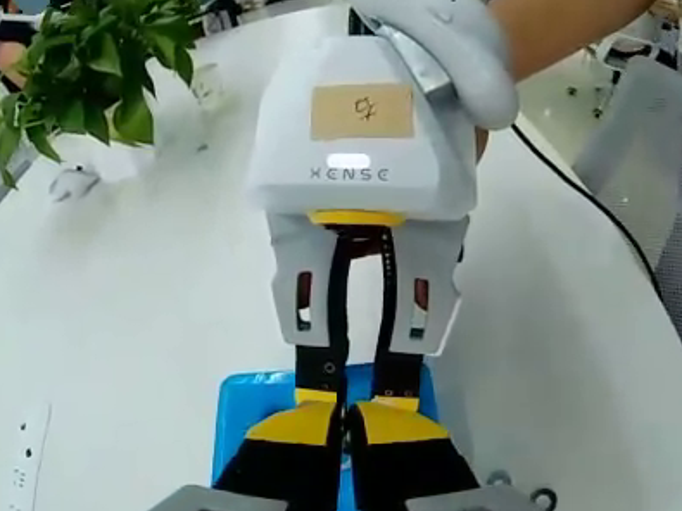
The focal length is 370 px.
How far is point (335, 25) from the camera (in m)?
1.016
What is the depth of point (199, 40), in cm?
137.0
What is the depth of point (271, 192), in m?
0.094
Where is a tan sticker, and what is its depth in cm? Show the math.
Pixel: (349, 111)
Edges: (311, 112), (411, 109)
Span in pixels = sqrt((411 - 311)^2 + (112 - 109)^2) = 100 px
Physical span ≈ 2.5 cm
Distance from the camera = focal length * physical span / span in pixels = 370 * 2.5 / 100 = 9.2 cm
